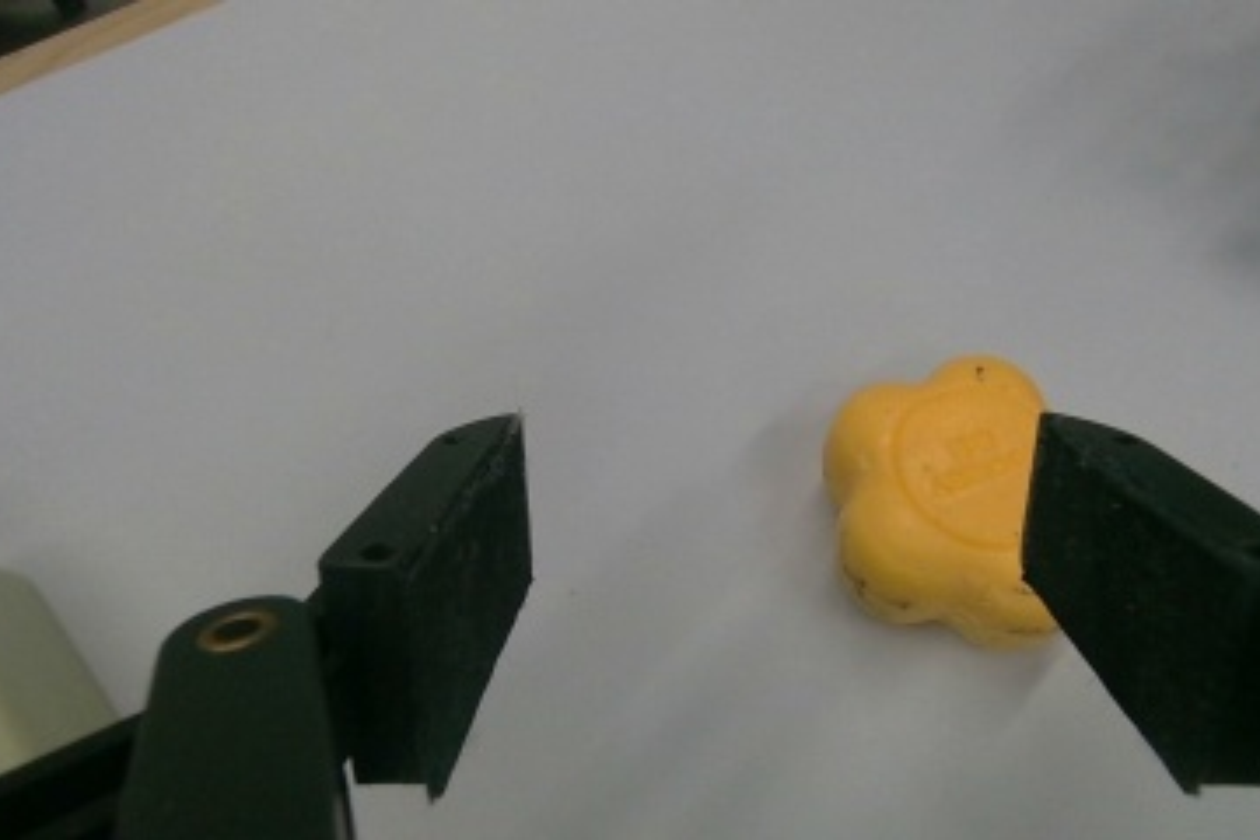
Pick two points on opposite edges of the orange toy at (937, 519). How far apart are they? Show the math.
True size: about 5.3 cm
Endpoints: (929, 378), (944, 626)
Apparent size = sqrt((944 - 929)^2 + (626 - 378)^2) = 248 px
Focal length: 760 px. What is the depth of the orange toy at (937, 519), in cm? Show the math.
Depth = focal length * true size / apparent size = 760 * 5.3 / 248 = 16.2 cm
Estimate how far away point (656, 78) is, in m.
0.284
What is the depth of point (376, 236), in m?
0.246
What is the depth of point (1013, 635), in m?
0.151
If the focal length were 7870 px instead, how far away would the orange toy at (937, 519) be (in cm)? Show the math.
Depth = focal length * true size / apparent size = 7870 * 5.3 / 248 = 168.2 cm
